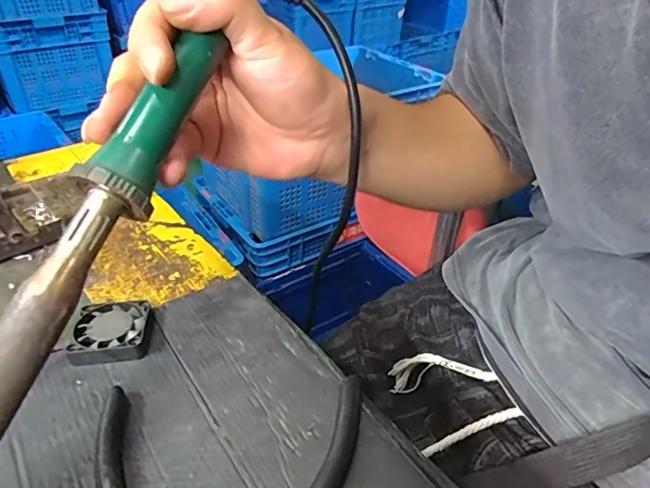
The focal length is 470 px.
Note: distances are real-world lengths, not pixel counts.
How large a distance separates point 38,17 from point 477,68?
1665 mm

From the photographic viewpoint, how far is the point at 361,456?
22.1 centimetres

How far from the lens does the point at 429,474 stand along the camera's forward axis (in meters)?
0.22

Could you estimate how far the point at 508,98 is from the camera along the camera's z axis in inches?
12.73

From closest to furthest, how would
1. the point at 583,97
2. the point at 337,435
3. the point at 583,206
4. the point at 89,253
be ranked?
the point at 89,253 < the point at 337,435 < the point at 583,97 < the point at 583,206

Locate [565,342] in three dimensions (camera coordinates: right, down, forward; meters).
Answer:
(0.167, 0.069, 0.328)

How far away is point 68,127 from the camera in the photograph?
5.476 ft

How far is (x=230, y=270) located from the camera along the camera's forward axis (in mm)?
334

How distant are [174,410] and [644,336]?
0.28 metres

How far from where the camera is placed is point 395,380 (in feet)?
1.46

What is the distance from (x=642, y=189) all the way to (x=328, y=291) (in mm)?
1003

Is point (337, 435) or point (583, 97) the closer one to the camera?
point (337, 435)

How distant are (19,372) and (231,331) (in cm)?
13.1

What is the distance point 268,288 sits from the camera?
1.08 meters

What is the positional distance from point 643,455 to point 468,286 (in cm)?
20.8

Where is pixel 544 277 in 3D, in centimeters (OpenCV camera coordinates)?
(16.8, 2.6, 36.0)

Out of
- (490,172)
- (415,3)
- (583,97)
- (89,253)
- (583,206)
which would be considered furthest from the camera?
(415,3)

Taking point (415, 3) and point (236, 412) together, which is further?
point (415, 3)

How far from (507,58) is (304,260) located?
899 millimetres

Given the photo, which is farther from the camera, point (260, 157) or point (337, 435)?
point (260, 157)

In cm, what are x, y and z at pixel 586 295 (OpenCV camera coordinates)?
(18.4, 3.6, 33.1)

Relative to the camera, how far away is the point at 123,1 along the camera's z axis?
5.326 ft

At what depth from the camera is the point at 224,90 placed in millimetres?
255
